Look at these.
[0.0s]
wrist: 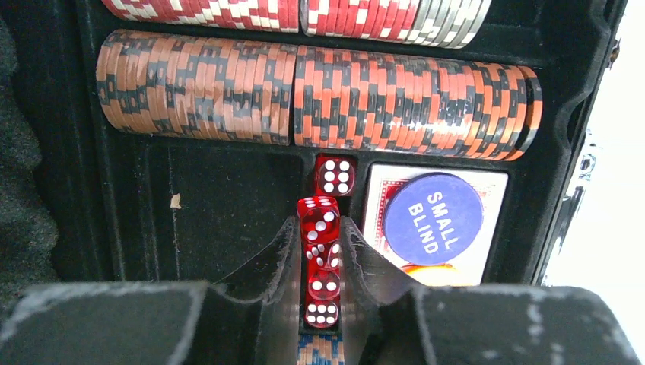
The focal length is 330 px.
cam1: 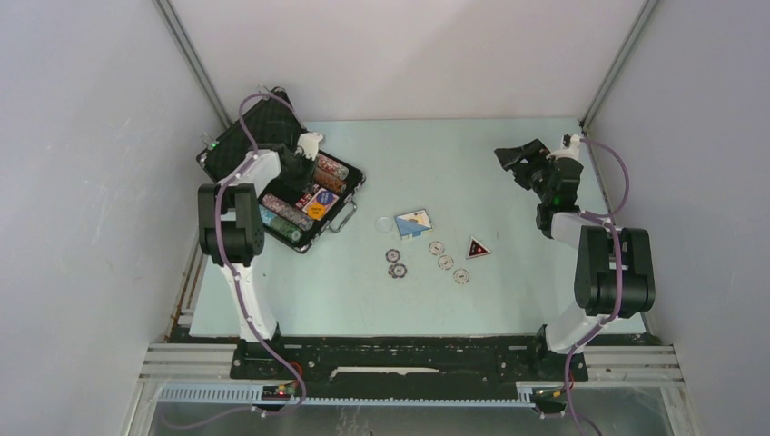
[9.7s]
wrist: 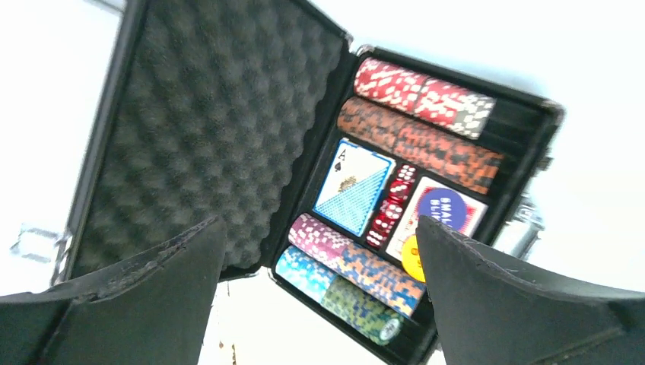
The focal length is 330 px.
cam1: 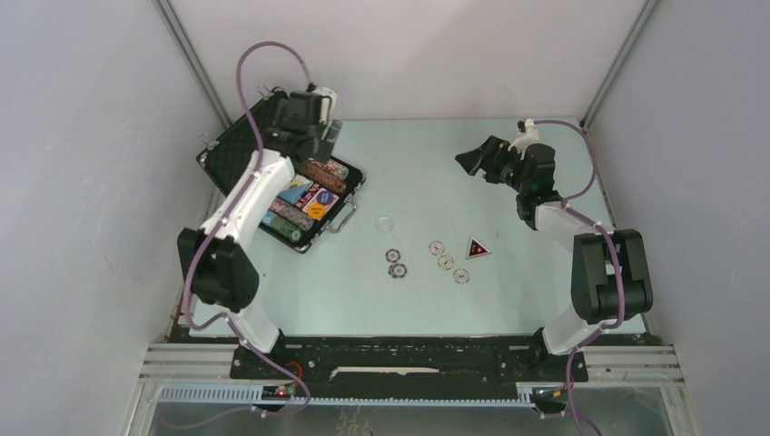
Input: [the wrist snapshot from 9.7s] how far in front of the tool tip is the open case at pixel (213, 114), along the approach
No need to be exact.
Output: About 0.14 meters.
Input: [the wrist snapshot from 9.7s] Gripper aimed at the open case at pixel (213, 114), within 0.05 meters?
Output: No.
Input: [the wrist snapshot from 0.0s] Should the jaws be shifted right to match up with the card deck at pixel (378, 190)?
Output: Yes.
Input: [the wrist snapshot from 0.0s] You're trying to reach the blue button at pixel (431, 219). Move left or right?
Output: Right.
